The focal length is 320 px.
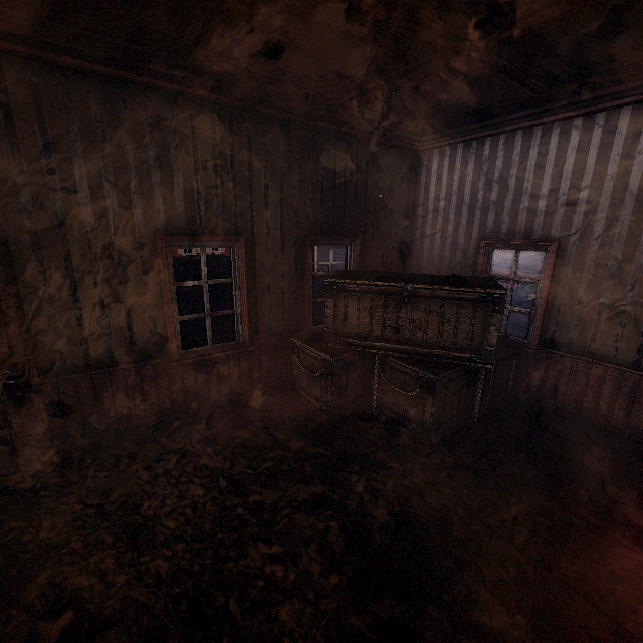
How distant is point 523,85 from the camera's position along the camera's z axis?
356 cm

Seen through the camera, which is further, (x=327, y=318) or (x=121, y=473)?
(x=327, y=318)

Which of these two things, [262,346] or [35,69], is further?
[262,346]

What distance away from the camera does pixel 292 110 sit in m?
4.16

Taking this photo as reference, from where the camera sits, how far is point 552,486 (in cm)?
314

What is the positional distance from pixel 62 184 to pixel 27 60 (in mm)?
984

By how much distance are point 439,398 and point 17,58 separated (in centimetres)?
510

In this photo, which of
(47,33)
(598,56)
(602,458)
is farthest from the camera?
(602,458)

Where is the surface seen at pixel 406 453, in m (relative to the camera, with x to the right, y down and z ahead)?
(0.94, 1.47, 3.58)

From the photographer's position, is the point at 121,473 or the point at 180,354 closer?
the point at 121,473

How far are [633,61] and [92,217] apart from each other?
5.45 meters

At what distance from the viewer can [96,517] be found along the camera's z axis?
2.72 meters

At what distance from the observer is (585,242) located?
4.03m

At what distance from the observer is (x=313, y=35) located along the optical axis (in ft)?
8.88

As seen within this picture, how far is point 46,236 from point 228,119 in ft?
7.60

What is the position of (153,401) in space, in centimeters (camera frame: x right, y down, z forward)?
(-209, 99, 400)

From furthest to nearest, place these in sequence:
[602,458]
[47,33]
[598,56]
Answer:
1. [602,458]
2. [598,56]
3. [47,33]

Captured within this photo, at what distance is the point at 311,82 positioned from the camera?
11.7 ft

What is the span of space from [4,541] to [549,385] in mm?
6108

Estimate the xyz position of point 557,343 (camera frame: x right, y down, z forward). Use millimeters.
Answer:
(3249, 298, 4434)

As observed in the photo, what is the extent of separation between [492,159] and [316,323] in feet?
61.1

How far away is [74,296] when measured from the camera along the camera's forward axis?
3334mm

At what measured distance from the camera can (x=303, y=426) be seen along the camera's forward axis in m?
4.04
